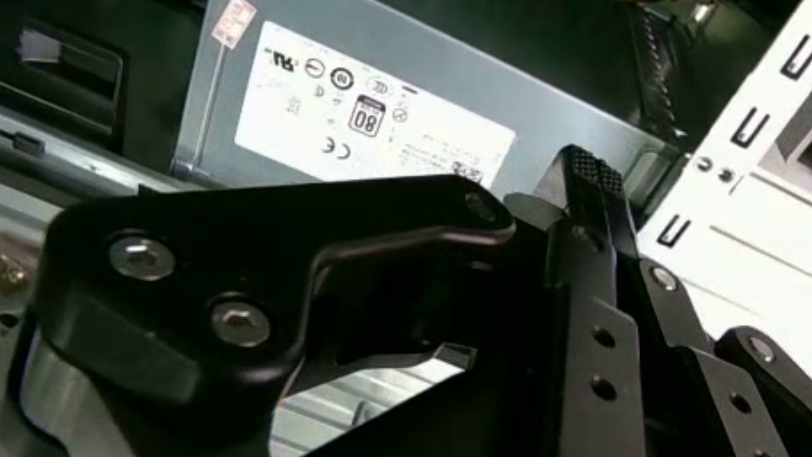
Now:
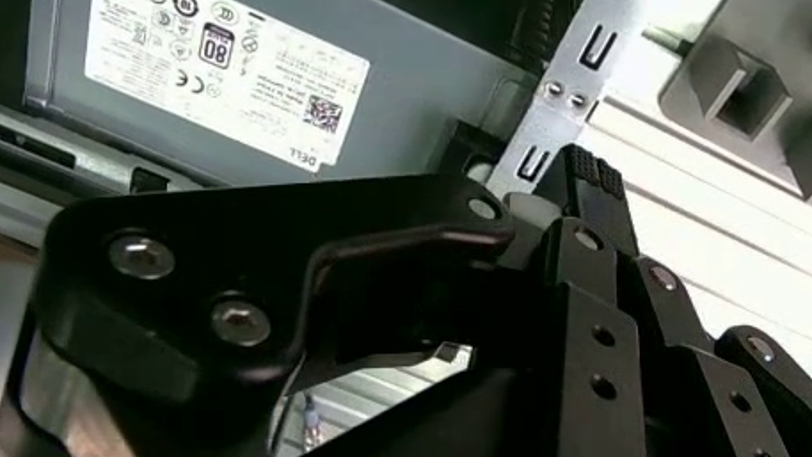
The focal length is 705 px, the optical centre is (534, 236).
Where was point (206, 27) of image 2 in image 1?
[360, 99]
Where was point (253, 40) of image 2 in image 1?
[403, 111]
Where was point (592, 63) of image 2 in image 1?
[743, 141]
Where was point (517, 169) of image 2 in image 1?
[658, 236]
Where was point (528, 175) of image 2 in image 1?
[669, 239]
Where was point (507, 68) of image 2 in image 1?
[647, 139]
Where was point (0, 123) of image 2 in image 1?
[151, 186]
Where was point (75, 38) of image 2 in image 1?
[229, 108]
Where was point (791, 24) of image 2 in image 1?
out of view
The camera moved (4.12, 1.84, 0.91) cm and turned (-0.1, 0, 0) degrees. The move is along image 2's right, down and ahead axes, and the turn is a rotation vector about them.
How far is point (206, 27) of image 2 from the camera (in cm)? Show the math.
In image 1: (360, 99)
Lens distortion: small
Without the rotation = (360, 99) rotated by (0.1, 0, 0) degrees = (360, 98)
Parallax in x = 360 − 206 = 154 px
Pixels from centre = 360 − 534 = -174 px
Depth = (focal length × move right − pixels from centre × move ahead) / parallax = (705 × 4.12 − (-174) × 0.91) / 154 = (2904.6 − (-158.34)) / 154 = 3062.94 / 154 = 19.9 cm
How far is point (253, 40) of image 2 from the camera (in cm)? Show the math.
In image 1: (403, 111)
Lens distortion: small
Without the rotation = (403, 111) rotated by (0.1, 0, 0) degrees = (403, 110)
Parallax in x = 403 − 253 = 150 px
Pixels from centre = 403 − 534 = -131 px
Depth = (focal length × move right − pixels from centre × move ahead) / parallax = (705 × 4.12 − (-131) × 0.91) / 150 = (2904.6 − (-119.21)) / 150 = 3023.81 / 150 = 20.2 cm
